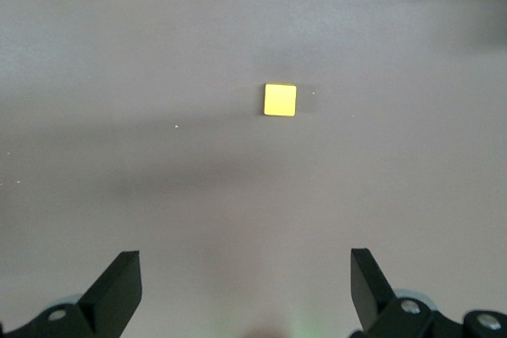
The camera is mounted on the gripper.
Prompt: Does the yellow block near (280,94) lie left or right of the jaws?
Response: right

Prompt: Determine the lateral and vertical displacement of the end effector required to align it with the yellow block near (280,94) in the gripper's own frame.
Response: right: 33 millimetres, then up: 62 millimetres

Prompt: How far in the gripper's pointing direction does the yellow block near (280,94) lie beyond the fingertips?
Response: 422 millimetres

